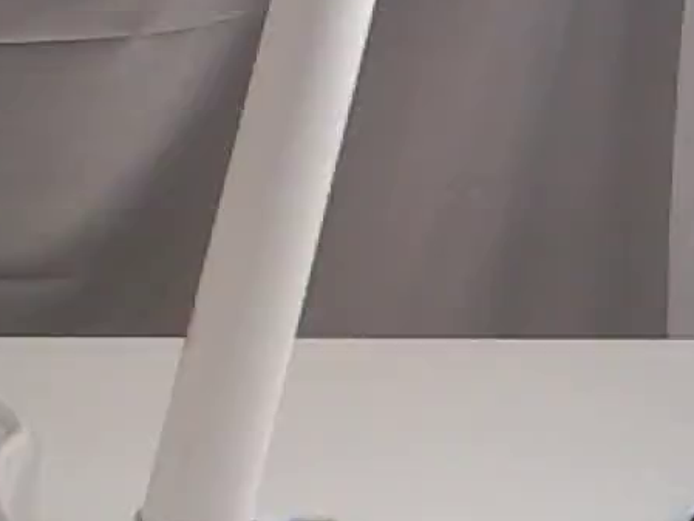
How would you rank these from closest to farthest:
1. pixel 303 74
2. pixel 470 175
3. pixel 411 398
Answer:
pixel 303 74
pixel 411 398
pixel 470 175

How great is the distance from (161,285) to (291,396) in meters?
0.832

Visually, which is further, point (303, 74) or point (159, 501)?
point (159, 501)

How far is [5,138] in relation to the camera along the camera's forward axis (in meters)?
1.414

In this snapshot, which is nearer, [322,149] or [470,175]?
[322,149]

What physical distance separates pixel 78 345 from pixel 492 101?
2.635 feet

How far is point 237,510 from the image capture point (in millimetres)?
416

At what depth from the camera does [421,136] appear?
55.96 inches

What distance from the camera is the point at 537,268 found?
145.5 cm

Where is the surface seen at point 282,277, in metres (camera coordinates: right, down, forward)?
(-0.018, 0.005, 0.384)

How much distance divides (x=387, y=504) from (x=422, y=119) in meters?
0.890

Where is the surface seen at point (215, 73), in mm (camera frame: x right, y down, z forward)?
(-133, -190, 1407)

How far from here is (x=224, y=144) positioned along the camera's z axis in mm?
1425

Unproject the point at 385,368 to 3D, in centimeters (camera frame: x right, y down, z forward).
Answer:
(1.9, 5.3, 68.1)

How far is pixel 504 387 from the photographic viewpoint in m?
0.667

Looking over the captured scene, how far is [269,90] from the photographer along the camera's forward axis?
367mm

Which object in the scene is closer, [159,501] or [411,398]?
[159,501]

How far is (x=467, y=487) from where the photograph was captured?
578 millimetres

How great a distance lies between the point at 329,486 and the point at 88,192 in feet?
2.996

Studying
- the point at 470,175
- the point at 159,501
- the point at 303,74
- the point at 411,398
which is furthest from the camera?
the point at 470,175

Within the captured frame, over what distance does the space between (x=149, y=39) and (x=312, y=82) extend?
1069mm

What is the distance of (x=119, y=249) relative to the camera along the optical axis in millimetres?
1450

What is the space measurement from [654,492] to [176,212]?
36.40 inches
